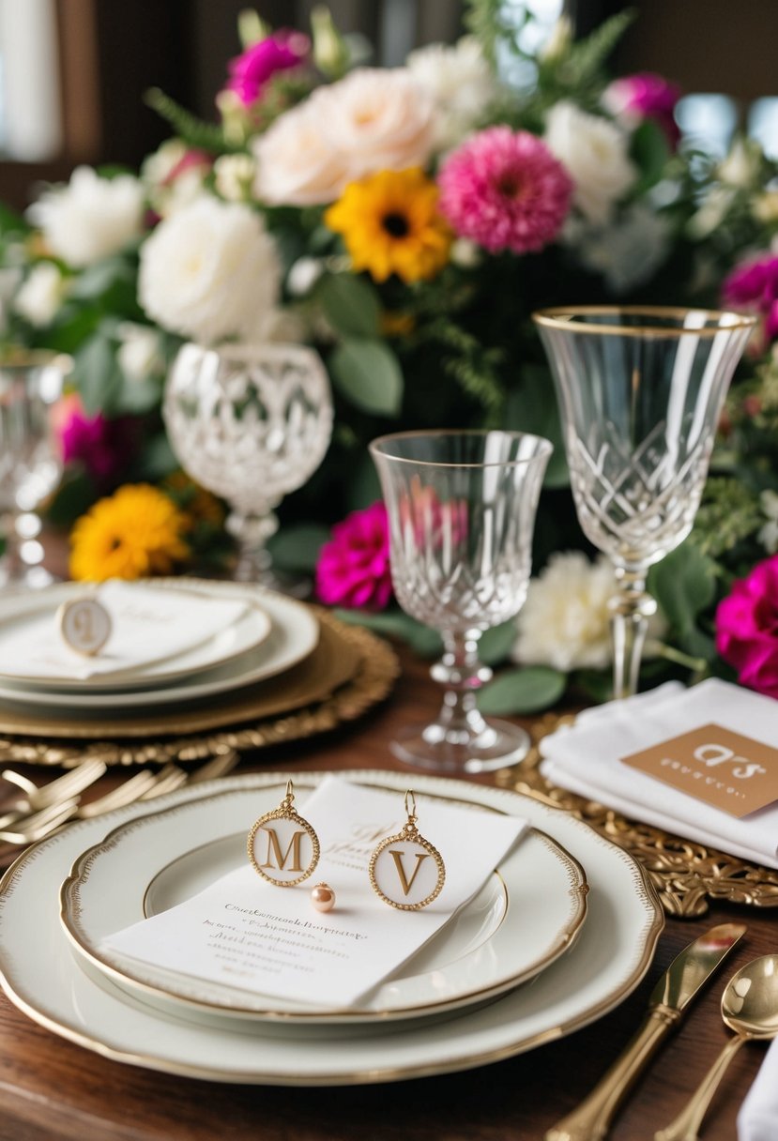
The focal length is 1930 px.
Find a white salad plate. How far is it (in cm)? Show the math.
Position in the image: (217, 848)
Opposite edges: (62, 893), (572, 935)
Size in the image = sqrt((572 - 62)^2 + (935 - 893)^2) = 512 px
True size ≈ 18.8 cm
Depth = focal length * true size / size in the image = 1930 * 18.8 / 512 = 70.9 cm
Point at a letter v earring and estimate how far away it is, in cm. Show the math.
Position in the image: (407, 866)
Opposite edges: (406, 910), (408, 788)
Size in the image = sqrt((408 - 406)^2 + (910 - 788)^2) = 122 px
True size ≈ 4.5 cm
Depth = focal length * true size / size in the image = 1930 * 4.5 / 122 = 71.2 cm
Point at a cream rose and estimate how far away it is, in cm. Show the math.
Position in the image: (210, 270)
Opposite edges: (148, 314), (266, 232)
Size in the image = sqrt((266 - 148)^2 + (314 - 232)^2) = 144 px
True size ≈ 9.0 cm
Depth = focal length * true size / size in the image = 1930 * 9.0 / 144 = 120.6 cm
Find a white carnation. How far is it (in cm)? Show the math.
Position in the image: (572, 616)
Opposite edges: (533, 664), (610, 564)
Size in the image = sqrt((610 - 533)^2 + (664 - 564)^2) = 126 px
True size ≈ 6.6 cm
Depth = focal length * true size / size in the image = 1930 * 6.6 / 126 = 101.1 cm
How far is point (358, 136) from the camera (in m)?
1.16
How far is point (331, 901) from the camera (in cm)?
71.0
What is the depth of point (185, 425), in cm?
118.8
